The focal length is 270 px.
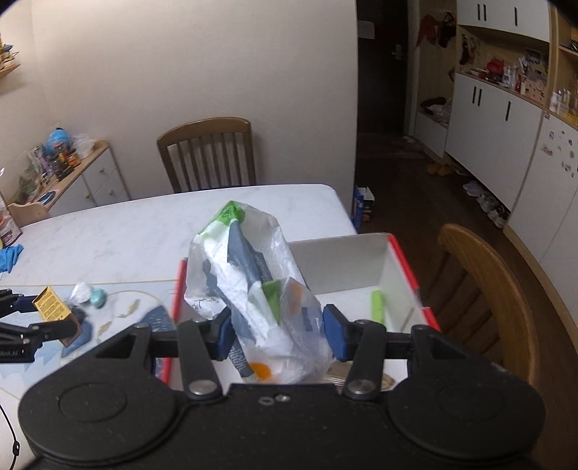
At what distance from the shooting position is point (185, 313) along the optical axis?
0.300 meters

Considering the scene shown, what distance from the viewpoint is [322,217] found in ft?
1.828

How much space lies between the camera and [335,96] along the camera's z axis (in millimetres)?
1133

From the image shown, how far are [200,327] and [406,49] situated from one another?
3.241 meters

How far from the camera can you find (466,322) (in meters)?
1.051

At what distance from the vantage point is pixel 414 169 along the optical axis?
2.251 meters

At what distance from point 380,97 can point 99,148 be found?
2.688 m

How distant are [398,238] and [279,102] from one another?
106.4cm

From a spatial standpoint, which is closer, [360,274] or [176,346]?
[176,346]

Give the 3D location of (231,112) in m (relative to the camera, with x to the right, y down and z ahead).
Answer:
(-0.251, -0.643, 1.154)

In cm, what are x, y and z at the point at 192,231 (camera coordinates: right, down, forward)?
(-19.7, -3.3, 55.7)

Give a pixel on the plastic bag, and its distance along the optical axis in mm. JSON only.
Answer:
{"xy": [253, 285], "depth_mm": 123}

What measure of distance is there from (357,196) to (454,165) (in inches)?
54.46

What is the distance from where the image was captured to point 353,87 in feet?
3.620

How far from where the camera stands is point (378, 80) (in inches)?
92.65

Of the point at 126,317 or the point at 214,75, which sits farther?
the point at 214,75

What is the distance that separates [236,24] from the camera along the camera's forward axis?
0.863 meters

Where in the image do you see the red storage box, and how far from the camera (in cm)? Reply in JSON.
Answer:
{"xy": [401, 260], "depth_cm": 31.4}

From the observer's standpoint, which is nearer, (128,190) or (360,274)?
(360,274)
